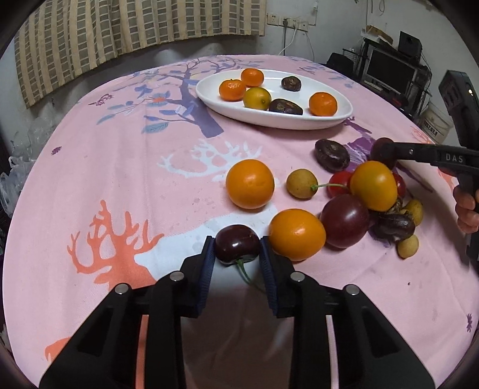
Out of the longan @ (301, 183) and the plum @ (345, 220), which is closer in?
It looks like the plum is nearer.

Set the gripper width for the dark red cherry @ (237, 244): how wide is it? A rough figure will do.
It's about 3 cm across.

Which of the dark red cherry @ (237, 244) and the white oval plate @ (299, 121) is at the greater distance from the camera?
That would be the white oval plate.

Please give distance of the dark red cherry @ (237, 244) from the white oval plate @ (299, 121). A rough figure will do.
Approximately 15 cm.

